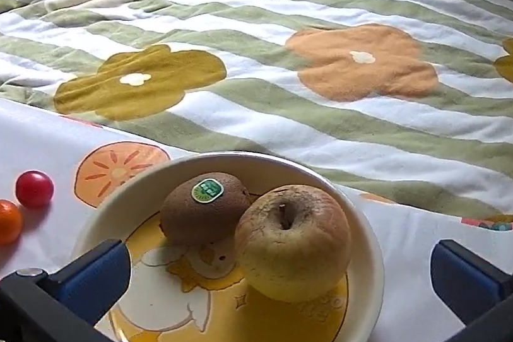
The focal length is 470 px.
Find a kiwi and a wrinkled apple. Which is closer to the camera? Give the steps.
Kiwi: at (205, 207), depth ≈ 30.9 cm
Wrinkled apple: at (293, 238), depth ≈ 26.0 cm
Depths: 26.0 < 30.9
Answer: wrinkled apple
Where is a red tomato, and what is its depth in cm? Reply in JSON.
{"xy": [33, 190], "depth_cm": 34.3}
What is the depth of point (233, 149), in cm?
67.2
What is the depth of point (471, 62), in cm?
86.5
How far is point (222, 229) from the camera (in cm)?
31.3
